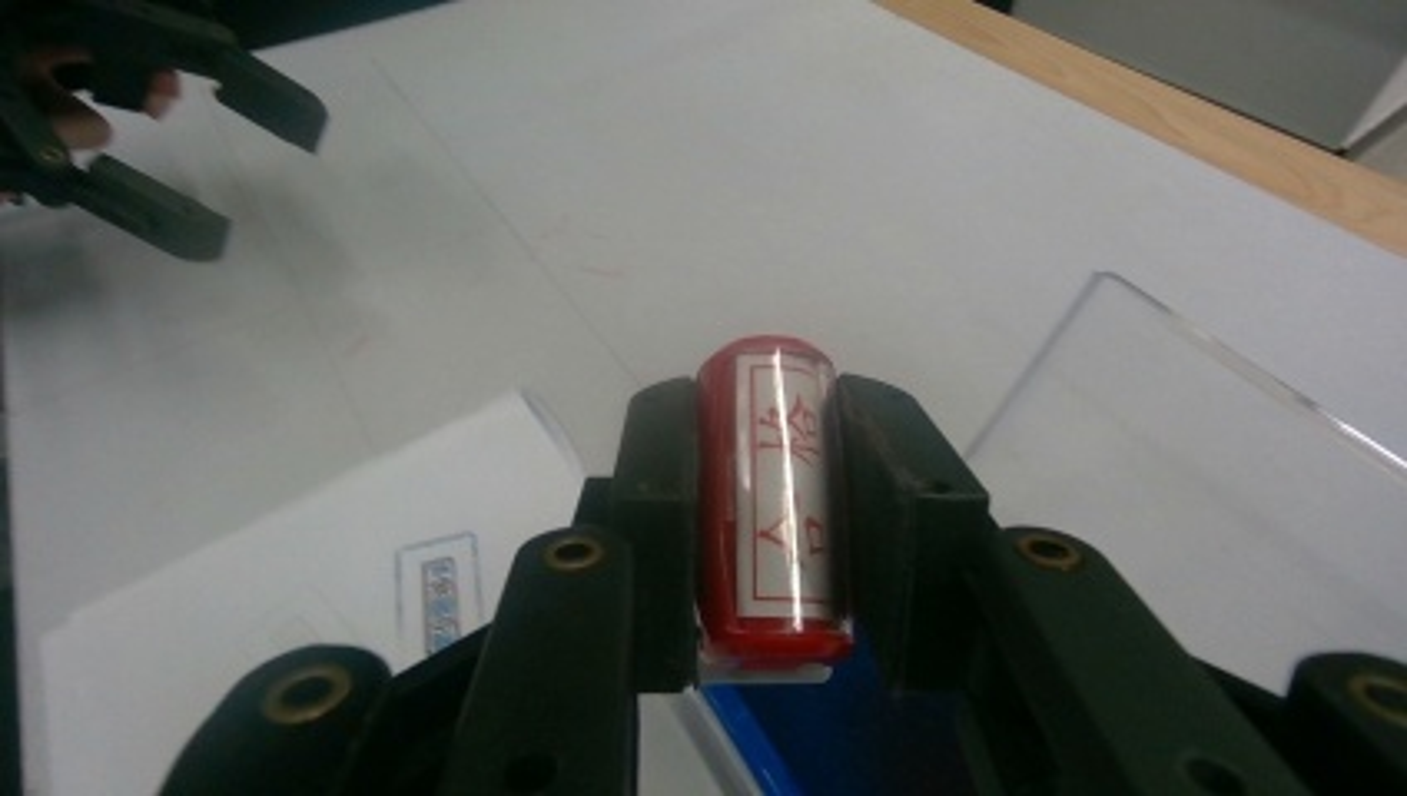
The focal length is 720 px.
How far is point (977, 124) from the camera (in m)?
0.375
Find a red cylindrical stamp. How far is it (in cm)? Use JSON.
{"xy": [774, 615], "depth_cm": 8.6}
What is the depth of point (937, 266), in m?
0.304
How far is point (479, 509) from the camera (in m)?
0.229
